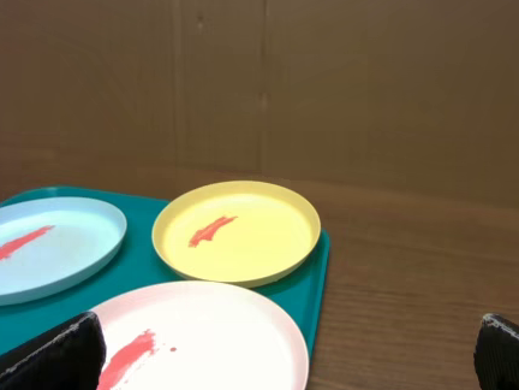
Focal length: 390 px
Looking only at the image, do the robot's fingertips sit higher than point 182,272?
No.

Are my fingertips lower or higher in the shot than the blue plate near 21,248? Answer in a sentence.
The fingertips are lower in the shot.

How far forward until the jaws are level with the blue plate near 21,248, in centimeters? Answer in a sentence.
The along-axis distance from the fingertips to the blue plate near 21,248 works out to 28.1 cm.

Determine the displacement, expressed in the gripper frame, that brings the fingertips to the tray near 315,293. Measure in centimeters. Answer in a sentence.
In the tool frame, the offset from the fingertips to the tray near 315,293 is 2.5 cm right, 17.3 cm down and 22.9 cm forward.

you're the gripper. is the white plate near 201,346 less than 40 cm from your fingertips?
yes

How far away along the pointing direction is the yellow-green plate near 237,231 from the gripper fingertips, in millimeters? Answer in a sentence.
Along the tool axis, the yellow-green plate near 237,231 sits beyond the tool tip by 323 mm.

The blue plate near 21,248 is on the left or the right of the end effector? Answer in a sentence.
To line up with the blue plate near 21,248, the gripper must shift left.

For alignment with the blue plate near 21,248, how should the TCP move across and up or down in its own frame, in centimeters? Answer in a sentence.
The alignment correction needed for the blue plate near 21,248 in the end effector's frame is 29.0 cm left and 15.8 cm down.

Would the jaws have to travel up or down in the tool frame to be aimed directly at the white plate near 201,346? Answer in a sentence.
In gripper coordinates, the vertical direction toward the white plate near 201,346 is down.

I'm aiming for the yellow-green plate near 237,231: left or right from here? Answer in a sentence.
To reach the yellow-green plate near 237,231, the hand has to go left.

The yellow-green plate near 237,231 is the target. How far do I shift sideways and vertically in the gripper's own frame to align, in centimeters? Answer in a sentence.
To line the gripper up with the yellow-green plate near 237,231 in its own frame, it should move 6.1 cm left and 16.0 cm down.

